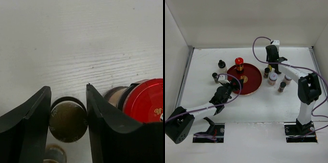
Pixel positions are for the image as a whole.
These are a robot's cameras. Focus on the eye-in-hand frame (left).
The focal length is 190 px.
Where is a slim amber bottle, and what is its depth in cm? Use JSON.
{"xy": [68, 120], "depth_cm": 12.5}
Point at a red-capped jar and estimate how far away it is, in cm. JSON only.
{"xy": [162, 100], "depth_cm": 15.5}
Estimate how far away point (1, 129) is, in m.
0.067
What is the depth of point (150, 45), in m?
0.303
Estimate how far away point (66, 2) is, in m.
0.310
